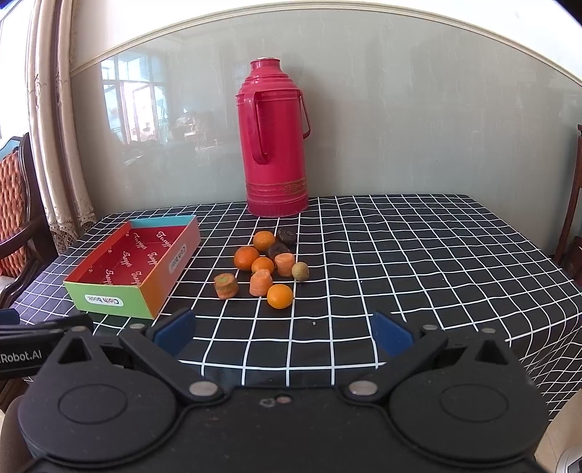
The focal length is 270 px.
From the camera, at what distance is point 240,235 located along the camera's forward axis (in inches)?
20.88

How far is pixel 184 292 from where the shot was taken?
1.233 feet

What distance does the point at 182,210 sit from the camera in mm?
689

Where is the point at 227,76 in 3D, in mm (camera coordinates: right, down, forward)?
(-144, -434, 586)

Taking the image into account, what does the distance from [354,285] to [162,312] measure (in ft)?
0.880

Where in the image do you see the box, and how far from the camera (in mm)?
[109, 285], 297 mm

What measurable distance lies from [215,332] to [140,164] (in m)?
0.629

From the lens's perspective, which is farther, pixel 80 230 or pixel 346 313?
pixel 80 230

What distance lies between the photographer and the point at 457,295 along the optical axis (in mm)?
313

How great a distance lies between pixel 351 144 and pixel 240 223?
0.347 metres

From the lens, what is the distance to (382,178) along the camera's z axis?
681 mm

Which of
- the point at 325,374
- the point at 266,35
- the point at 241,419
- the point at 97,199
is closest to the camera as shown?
the point at 241,419

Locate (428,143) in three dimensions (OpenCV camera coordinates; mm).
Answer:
(392, -279, 625)

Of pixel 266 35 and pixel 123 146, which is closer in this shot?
pixel 266 35

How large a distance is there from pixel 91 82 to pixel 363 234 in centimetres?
91.1

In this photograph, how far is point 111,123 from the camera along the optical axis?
2.110ft

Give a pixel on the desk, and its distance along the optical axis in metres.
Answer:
(400,262), 0.402 metres

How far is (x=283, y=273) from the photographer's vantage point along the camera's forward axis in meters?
0.390

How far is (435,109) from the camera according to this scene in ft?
1.898
